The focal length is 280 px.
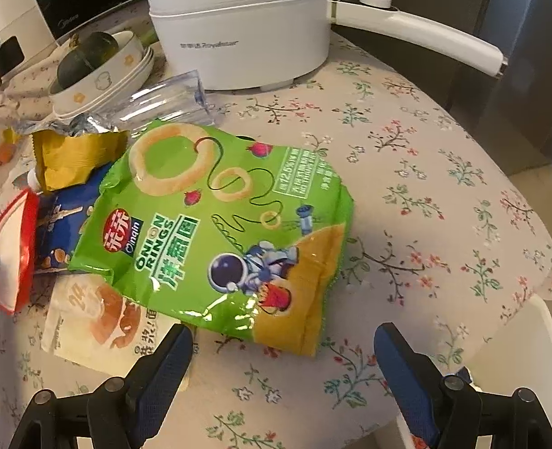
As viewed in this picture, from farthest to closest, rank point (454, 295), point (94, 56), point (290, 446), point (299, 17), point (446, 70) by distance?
point (446, 70) > point (94, 56) > point (299, 17) > point (454, 295) > point (290, 446)

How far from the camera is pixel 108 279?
0.155 metres

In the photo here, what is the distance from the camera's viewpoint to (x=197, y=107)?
0.860 ft

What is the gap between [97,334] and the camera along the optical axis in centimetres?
17.4

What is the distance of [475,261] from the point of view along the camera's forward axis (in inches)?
7.08

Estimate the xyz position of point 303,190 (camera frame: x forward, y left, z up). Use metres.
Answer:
(0.186, -0.019, 0.023)

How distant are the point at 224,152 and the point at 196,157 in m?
0.021

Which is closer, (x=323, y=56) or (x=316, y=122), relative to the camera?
(x=316, y=122)

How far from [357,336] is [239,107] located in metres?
0.254

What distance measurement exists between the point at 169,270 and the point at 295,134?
6.75 inches

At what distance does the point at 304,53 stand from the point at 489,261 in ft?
0.914

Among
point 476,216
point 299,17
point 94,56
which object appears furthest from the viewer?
point 94,56

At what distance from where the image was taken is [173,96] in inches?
9.82

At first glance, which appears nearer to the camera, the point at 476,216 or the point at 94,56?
the point at 476,216

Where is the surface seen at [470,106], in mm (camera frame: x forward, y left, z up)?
(337, -305, 198)

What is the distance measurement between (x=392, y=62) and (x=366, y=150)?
0.375 metres

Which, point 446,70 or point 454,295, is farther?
point 446,70

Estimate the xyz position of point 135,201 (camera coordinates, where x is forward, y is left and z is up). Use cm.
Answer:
(18.3, 10.1, 1.9)

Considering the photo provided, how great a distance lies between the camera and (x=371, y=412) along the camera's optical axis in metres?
0.137

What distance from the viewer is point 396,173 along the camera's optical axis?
0.229 m

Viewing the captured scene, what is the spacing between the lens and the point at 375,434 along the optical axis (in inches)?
5.27

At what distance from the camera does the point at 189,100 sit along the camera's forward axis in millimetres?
254

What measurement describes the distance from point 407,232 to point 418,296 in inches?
2.02
